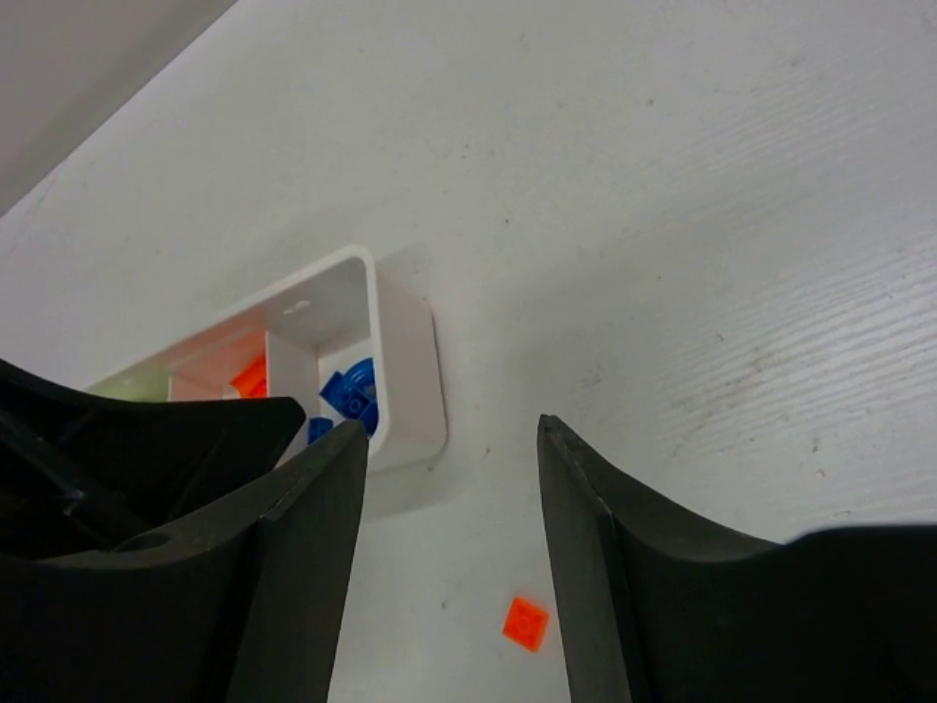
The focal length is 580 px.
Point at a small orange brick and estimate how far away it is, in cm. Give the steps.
Position in the image: (524, 626)
Edge pixels: (507, 615), (544, 633)
Apparent size = √((544 - 507)² + (633 - 615)²) = 41 px
Physical size ≈ 1.7 cm
Depth = focal length · physical size / apparent size = 580 · 1.7 / 41 = 24.0 cm
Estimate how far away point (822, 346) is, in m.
0.21
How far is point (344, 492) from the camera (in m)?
0.12
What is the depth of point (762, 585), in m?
0.04
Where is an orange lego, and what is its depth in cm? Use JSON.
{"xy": [249, 381], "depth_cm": 33.7}
